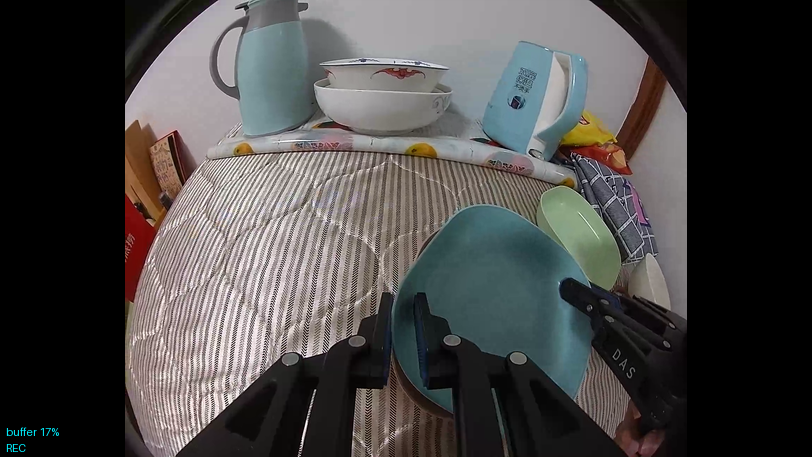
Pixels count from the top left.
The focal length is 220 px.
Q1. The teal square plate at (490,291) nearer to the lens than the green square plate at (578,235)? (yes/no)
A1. Yes.

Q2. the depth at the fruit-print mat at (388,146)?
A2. Approx. 237 mm.

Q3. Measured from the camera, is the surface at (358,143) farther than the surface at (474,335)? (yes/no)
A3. Yes.

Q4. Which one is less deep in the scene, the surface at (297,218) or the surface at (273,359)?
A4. The surface at (273,359).

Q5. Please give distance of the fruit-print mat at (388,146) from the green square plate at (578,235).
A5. Approx. 279 mm.

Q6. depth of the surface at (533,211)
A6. Approx. 230 mm.

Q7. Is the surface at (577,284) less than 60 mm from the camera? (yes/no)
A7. No.

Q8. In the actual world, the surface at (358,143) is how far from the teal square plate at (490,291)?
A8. Approx. 210 mm.

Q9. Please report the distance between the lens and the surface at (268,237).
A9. Approx. 169 mm.

